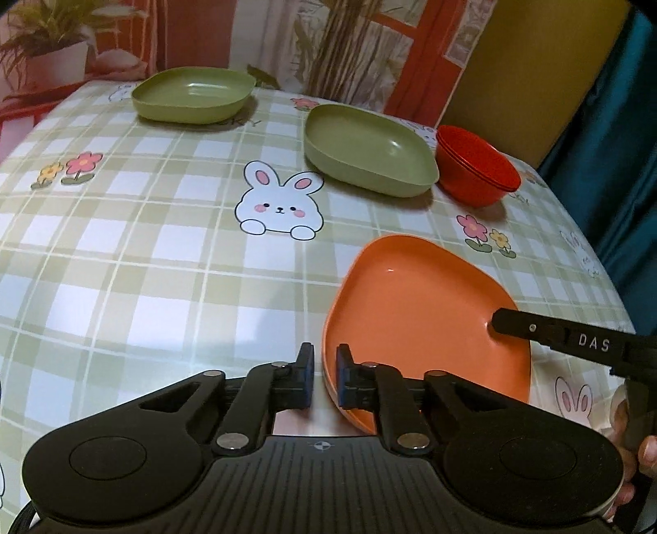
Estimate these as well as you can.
<question>How much distance separates the camera from the spot at [336, 79] in mm?</question>
<answer>442 millimetres</answer>
<question>How much distance separates the camera from the spot at [558, 294] in mm?</question>
<answer>282 millimetres</answer>
<question>How much distance separates the camera from the spot at [104, 359] in mm?</question>
<answer>139 millimetres</answer>
<question>How much distance separates the camera from the spot at [279, 496] in mm?</question>
<answer>43 millimetres</answer>
<question>How much distance separates the camera from the spot at [76, 271] in mm?</question>
<answer>162 millimetres</answer>
<question>How much distance separates the camera from the spot at [263, 104] in mm?</question>
<answer>354 millimetres</answer>
<question>Tell me how far into the scene the spot at [511, 332] sits, measured from the camera. Report lengths in mm.</question>
<answer>184 millimetres</answer>
<question>Roughly how far is the spot at [104, 359] from the spot at [279, 496] in the actual scene in mm?</question>
<answer>153 millimetres</answer>
